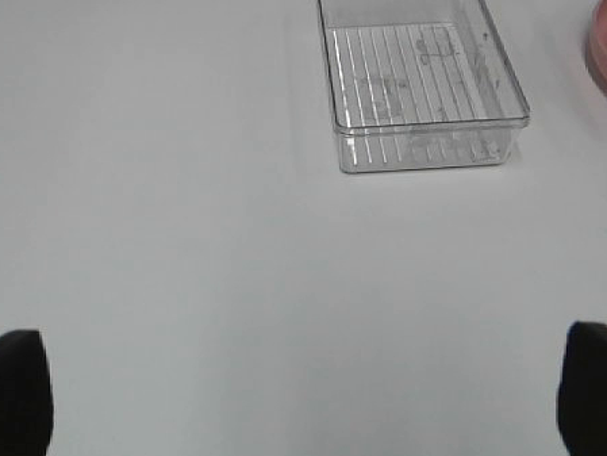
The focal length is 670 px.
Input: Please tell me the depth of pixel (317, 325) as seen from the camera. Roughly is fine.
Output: I'd say 0.40 m.
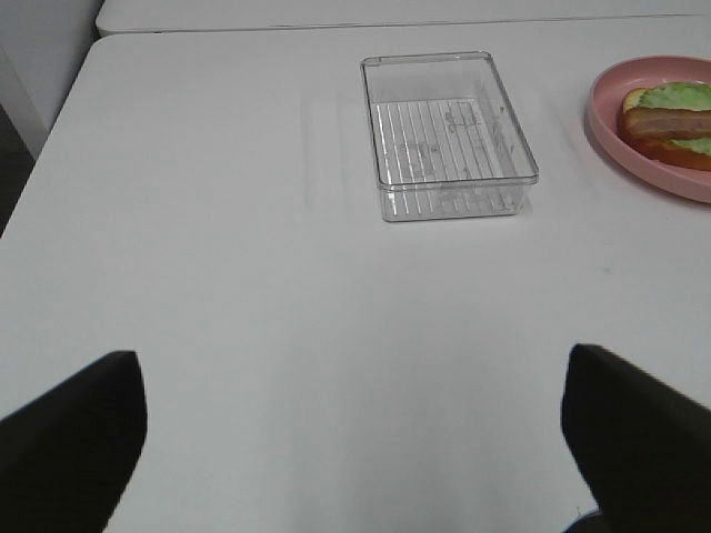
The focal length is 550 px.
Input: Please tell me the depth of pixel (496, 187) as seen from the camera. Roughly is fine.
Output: I'd say 0.46 m.
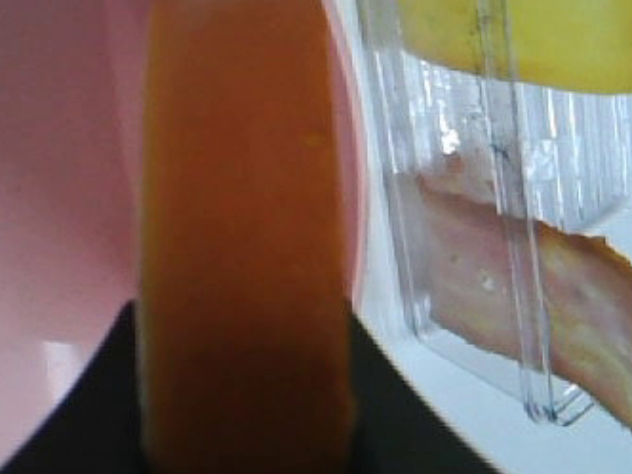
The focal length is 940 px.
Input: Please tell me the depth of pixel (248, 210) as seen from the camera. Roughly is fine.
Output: I'd say 0.08 m.
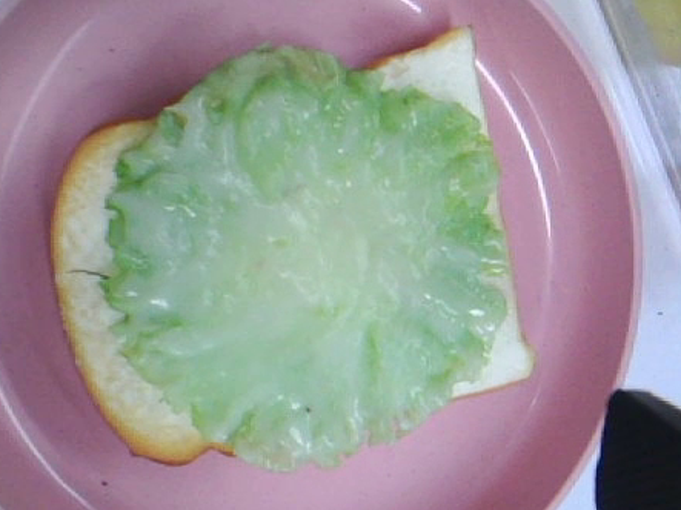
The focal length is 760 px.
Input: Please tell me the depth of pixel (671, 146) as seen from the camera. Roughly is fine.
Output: I'd say 0.28 m.
